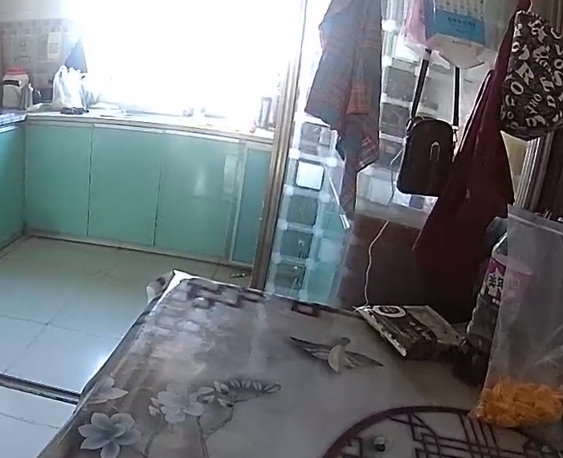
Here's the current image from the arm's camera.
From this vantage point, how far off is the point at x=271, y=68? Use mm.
2898 millimetres
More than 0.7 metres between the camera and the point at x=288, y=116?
Yep
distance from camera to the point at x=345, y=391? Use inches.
22.5 inches
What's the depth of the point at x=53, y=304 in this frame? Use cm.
204.1 centimetres
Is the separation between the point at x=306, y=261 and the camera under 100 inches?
Yep
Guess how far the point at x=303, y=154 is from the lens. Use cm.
123.5 centimetres
